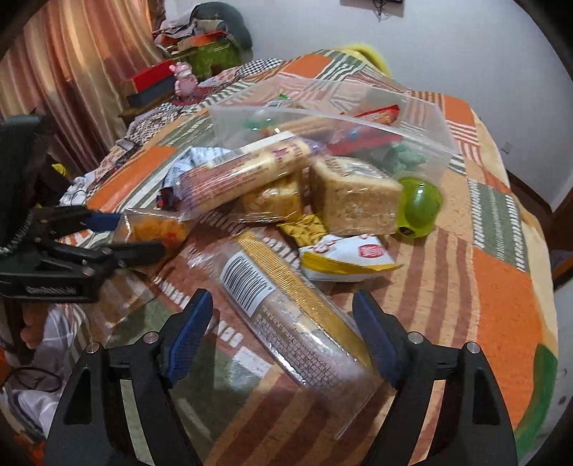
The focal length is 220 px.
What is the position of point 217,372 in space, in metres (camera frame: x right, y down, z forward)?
(-0.036, 0.077, 0.106)

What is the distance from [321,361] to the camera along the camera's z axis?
8.4cm

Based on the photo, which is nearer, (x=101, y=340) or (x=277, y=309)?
(x=277, y=309)

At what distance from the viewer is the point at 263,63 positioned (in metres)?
0.851

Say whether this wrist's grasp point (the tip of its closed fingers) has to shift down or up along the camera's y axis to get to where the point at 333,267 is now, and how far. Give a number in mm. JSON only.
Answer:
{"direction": "up", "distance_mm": 20}

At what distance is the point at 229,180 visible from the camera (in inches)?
5.57

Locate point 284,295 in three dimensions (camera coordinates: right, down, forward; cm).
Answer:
(0.2, 2.7, 10.1)

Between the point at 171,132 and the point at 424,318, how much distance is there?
1.599 feet

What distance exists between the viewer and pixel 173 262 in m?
0.163

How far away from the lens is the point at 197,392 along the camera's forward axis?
98mm

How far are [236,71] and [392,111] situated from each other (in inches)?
41.92

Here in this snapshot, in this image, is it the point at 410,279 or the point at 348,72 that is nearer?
the point at 410,279

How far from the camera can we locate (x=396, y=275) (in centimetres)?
14.2

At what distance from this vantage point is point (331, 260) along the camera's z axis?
4.77 inches

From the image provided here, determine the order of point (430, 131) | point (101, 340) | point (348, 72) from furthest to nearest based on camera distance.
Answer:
point (348, 72), point (430, 131), point (101, 340)

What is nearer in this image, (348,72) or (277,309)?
(277,309)

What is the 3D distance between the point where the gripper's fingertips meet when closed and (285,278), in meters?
0.027

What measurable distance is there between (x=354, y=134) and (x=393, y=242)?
98 millimetres

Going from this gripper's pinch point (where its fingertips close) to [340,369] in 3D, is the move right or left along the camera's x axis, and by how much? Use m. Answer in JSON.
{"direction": "right", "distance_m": 0.025}

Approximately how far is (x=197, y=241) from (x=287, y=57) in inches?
69.64

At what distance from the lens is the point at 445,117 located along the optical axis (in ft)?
1.370

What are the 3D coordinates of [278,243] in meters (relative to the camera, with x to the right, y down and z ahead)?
(-0.001, 0.004, 0.165)

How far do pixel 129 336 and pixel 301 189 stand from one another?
0.170m

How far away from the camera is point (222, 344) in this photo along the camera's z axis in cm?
11.7

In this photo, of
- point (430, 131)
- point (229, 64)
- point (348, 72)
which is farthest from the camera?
point (229, 64)

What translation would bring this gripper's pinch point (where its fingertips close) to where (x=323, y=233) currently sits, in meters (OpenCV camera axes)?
(0.027, -0.039, 0.012)

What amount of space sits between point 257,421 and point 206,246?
5.07 inches
